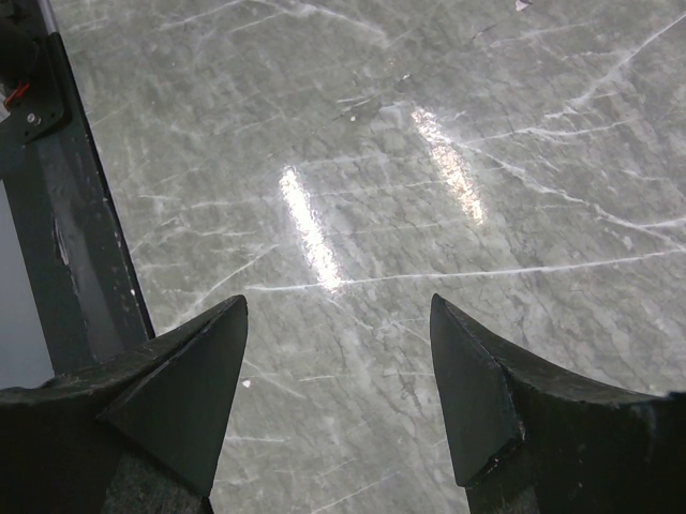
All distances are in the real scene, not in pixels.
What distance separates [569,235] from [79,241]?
45.4cm

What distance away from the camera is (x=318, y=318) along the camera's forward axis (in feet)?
1.14

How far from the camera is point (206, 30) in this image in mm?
419

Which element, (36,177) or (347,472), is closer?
(347,472)

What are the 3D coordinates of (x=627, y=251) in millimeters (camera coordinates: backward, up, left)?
(-291, 3, -192)

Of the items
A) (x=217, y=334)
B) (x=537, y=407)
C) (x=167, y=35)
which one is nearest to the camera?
(x=537, y=407)

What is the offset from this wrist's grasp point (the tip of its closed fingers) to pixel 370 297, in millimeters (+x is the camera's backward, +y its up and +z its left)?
(-189, -15, -20)

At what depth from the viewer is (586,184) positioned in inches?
11.94

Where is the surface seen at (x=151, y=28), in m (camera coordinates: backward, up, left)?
(-0.441, 0.240, 0.211)

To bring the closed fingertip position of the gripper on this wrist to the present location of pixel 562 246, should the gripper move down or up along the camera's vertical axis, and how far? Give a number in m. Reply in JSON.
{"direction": "up", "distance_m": 0.024}

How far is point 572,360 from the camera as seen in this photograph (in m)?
0.29

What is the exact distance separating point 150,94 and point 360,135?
23.5 cm

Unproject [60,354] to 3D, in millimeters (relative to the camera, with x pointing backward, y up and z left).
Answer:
(-418, -100, 291)

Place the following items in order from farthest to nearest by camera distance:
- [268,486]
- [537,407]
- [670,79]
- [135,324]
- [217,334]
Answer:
1. [135,324]
2. [268,486]
3. [670,79]
4. [217,334]
5. [537,407]

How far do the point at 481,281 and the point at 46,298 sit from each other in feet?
1.41

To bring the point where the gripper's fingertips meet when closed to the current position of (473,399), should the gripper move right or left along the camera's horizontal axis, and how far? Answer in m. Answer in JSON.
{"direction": "right", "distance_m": 0.033}

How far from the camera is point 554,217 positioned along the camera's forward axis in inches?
12.08

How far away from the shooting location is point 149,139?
16.67 inches

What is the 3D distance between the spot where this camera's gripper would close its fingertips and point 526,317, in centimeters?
20.6

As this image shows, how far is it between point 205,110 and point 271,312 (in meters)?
0.21

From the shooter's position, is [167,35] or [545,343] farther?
[167,35]

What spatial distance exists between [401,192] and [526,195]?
95mm

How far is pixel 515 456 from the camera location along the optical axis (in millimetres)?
72

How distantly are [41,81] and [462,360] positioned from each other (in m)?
0.56

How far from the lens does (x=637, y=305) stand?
0.28 meters

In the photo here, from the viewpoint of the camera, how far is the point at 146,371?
0.270 ft
